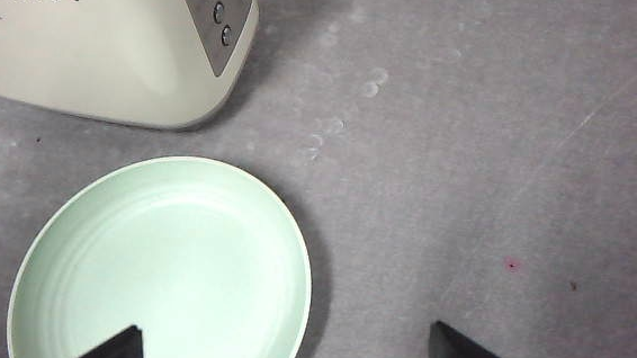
Which side should I shove the toaster from, left or right, so it slides out of the frame across the more distant side edge?
left
If a perception system reported the toaster's side relative to the gripper in the camera view without error, which side would it report, right or left?
left
